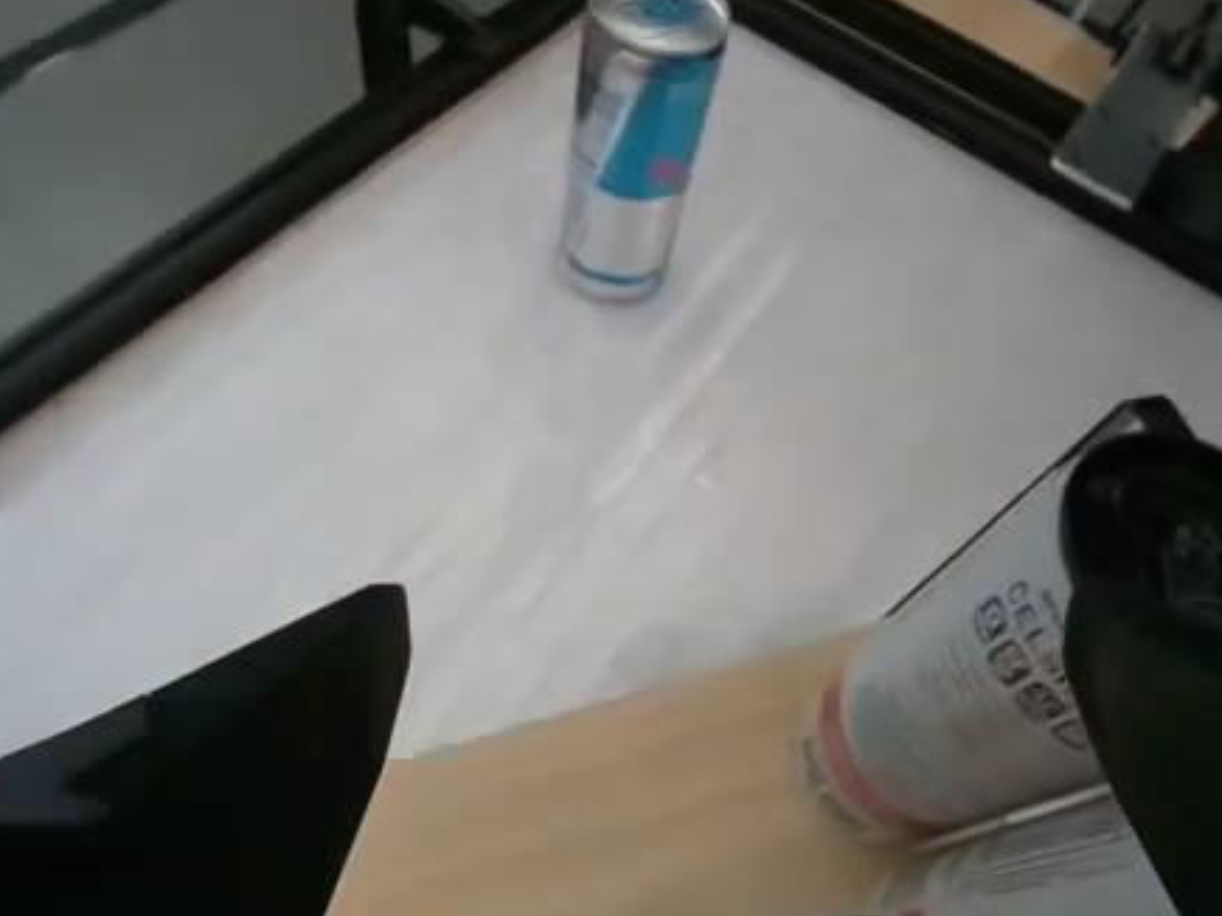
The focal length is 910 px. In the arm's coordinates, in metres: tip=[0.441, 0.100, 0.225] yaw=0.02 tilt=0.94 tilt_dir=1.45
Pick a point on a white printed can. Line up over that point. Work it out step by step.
White printed can: at (1046, 892)
Spot straight below the gripper: (568, 864)
Error right in the picture ≈ 0.084 m
Error up in the picture ≈ -0.019 m
Picture right, in the arm's axes = (cos(yaw), sin(yaw)) = (cos(0.02), sin(0.02)) = (1.000, 0.020)
Picture up, in the arm's axes = (-sin(yaw), cos(yaw)) = (-0.020, 1.000)
Move = error right · picture right + error up · picture up = 0.084 · (1.000, 0.020) + (-0.019) · (-0.020, 1.000) = (0.084, -0.017) m
Target = tip + move = (0.441, 0.100) + (0.084, -0.017) = (0.525, 0.083) m
Length of the move = √(0.084² + (-0.017)²) = 0.086 m
Lined up to begin with (within 0.02 m)? 0.086 ≥ 0.02, so no
